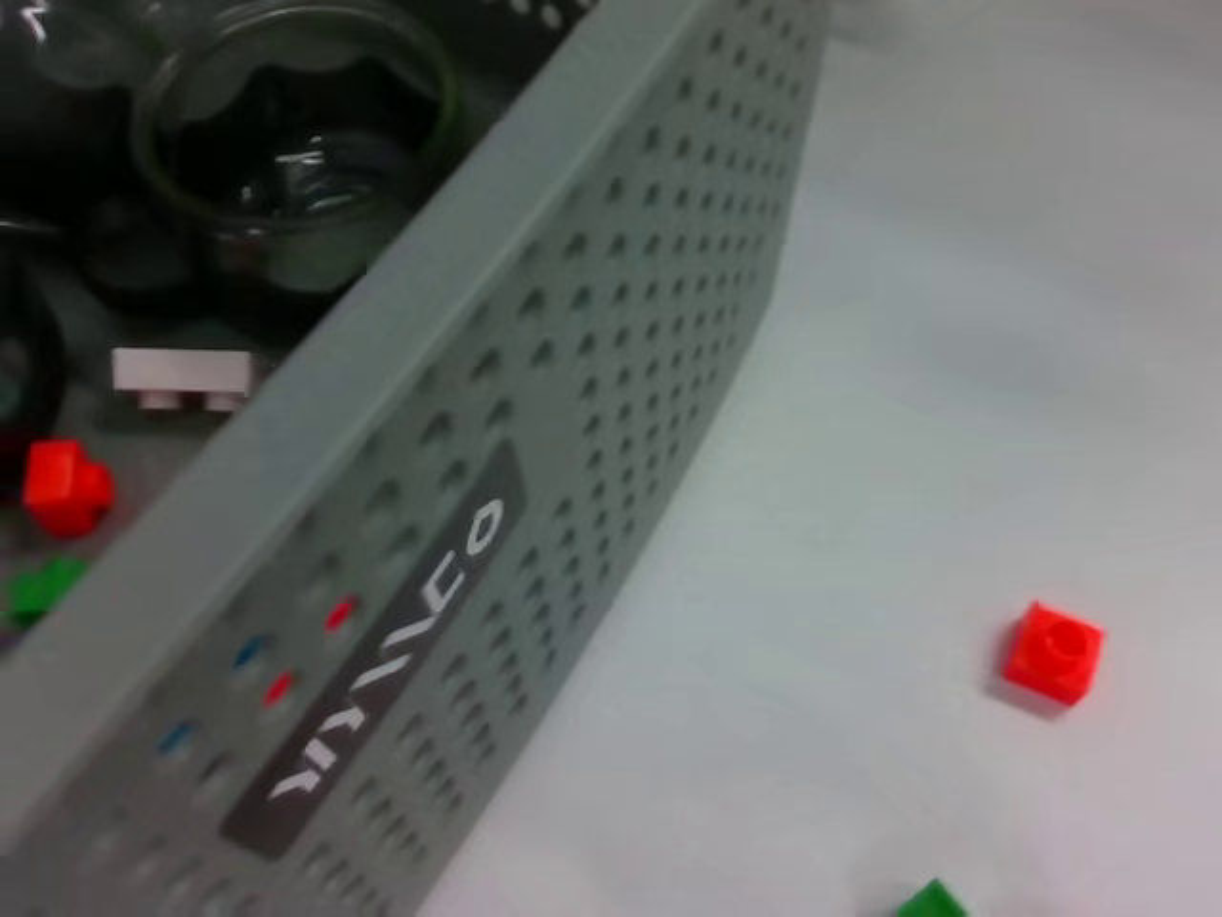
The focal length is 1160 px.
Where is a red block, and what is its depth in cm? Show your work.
Pixel: (1054, 658)
Endpoints: (1039, 693), (1071, 617)
Size in the image = sqrt((1071 - 1039)**2 + (693 - 617)**2) = 82 px
Physical size ~ 1.7 cm
Depth = focal length * physical size / size in the image = 1160 * 1.7 / 82 = 24.0 cm
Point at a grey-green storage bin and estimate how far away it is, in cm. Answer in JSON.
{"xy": [277, 705], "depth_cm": 12.6}
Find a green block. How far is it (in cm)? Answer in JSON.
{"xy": [35, 593], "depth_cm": 24.2}
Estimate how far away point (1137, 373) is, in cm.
28.6
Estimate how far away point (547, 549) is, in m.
0.183
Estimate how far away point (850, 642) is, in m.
0.254
